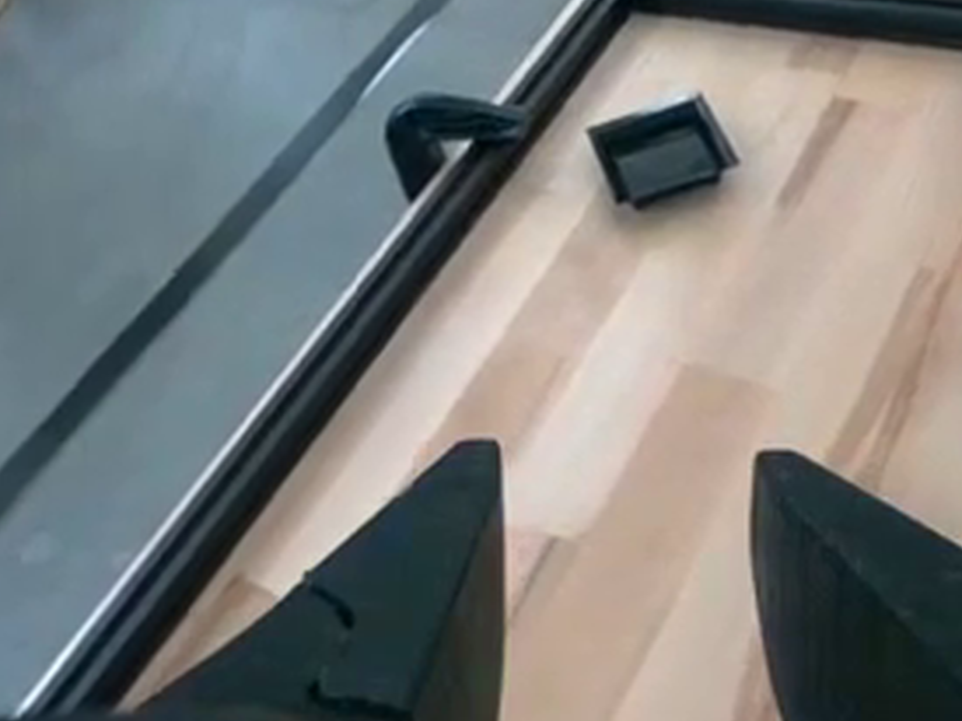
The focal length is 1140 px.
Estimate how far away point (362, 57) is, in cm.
232.5
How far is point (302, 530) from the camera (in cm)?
48.2
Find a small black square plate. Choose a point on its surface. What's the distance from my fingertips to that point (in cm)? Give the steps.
Where the fingertips would meet: pixel (639, 495), depth ~ 11.0 cm
Small black square plate: pixel (659, 148), depth ~ 57.0 cm
Ahead = object depth - fingertip depth = 57.0 - 11.0 = 46.0 cm
Right of the fingertips ~ 5.3 cm
Down from the fingertips ~ -9.4 cm
Distance = sqrt(ahead**2 + right**2 + down**2) = sqrt(46.0**2 + 5.3**2 + (-9.4)**2) = 47.2 cm
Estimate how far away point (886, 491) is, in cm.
42.8
